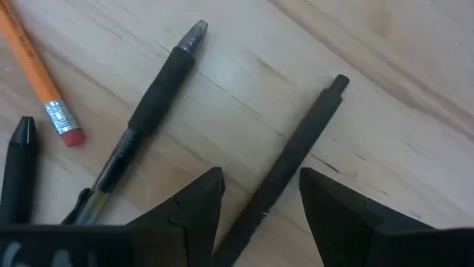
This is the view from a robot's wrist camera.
Prompt: If the robot finishes with the black grip at pixel (152,110) and moves on to the orange pencil at pixel (68,129), is its sideways motion in the image to the left or right?
A: left
B: right
Response: A

Prompt: If the camera pans steadily, which direction, left or right, keeps the orange pencil at pixel (68,129) in view the longest?
A: left
B: right
Response: A

Prompt: Camera's view: is leftward or rightward the way to push the black pen at pixel (22,153) so it ends up touching the black grip at pixel (152,110)?
A: leftward
B: rightward
Response: B

Prompt: If the gripper moved sideways into the black pen at pixel (22,153), which side of the gripper, left or right, would lead into the contact, as the camera sees it?
A: left
B: right
Response: A

